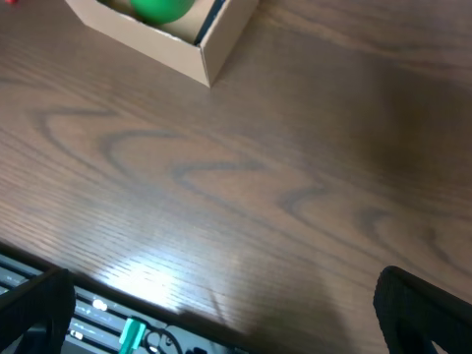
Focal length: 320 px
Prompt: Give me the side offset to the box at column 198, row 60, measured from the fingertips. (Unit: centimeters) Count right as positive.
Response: -2.8

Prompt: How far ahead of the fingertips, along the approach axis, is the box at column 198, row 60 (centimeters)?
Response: 28.8

